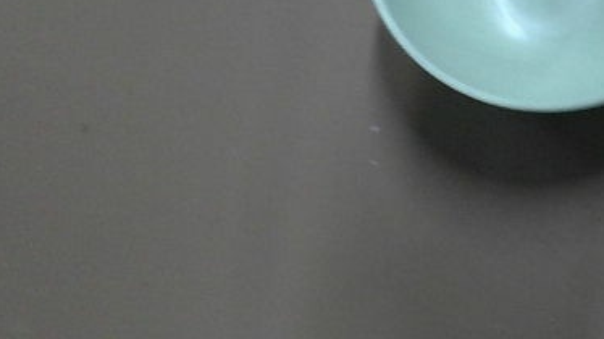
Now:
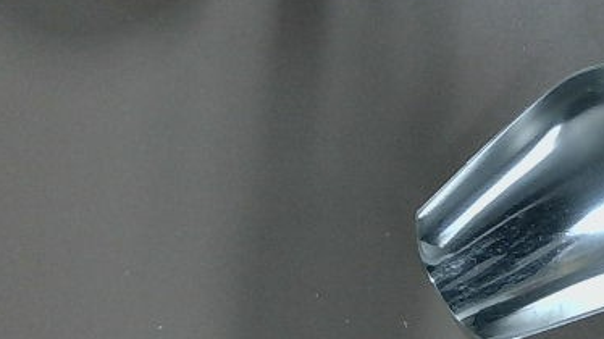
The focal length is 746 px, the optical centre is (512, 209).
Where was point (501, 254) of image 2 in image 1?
out of view
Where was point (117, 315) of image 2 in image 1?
out of view
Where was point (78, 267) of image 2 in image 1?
out of view
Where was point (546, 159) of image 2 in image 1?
out of view
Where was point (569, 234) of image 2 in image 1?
out of view
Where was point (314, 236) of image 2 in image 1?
out of view
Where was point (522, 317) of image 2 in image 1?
out of view
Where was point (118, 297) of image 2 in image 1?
out of view
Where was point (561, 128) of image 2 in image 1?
out of view
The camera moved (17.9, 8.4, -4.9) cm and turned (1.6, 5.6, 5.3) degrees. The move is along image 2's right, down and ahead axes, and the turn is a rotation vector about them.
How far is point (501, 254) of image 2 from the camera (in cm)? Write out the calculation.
Match in image 1: out of view, so can't triangulate
Depth by eye: about 33.0 cm
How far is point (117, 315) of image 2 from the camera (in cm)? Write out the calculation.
Match in image 1: out of view, so can't triangulate
Depth by eye: about 35.0 cm
